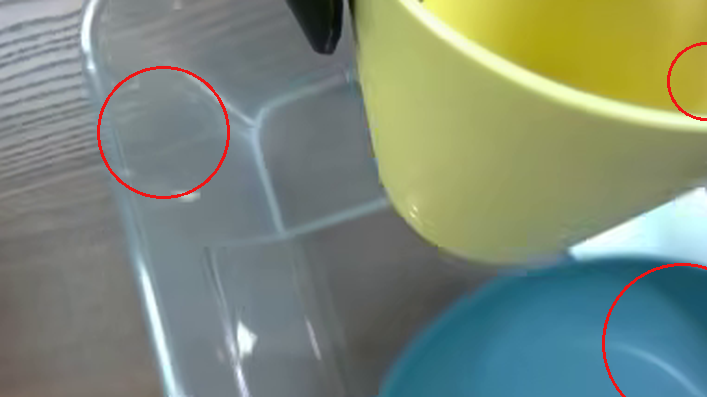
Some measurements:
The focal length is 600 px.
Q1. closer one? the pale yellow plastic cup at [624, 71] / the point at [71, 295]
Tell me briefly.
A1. Going with the pale yellow plastic cup at [624, 71].

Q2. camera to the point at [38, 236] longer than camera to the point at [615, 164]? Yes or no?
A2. yes

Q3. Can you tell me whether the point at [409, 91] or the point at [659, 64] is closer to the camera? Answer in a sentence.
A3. The point at [409, 91] is nearer the lens.

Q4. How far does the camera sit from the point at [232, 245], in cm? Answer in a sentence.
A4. It's roughly 33.8 cm from the lens.

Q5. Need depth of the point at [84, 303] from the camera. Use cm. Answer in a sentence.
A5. The depth is 34.9 cm.

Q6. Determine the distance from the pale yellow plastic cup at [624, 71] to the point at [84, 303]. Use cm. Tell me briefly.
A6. Close to 31.9 cm.

